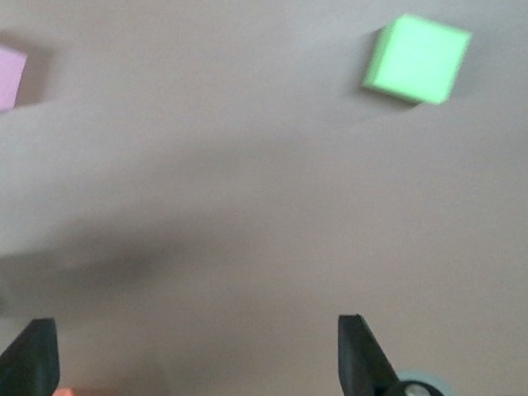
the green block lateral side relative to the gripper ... Right.
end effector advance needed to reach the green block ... 257 mm.
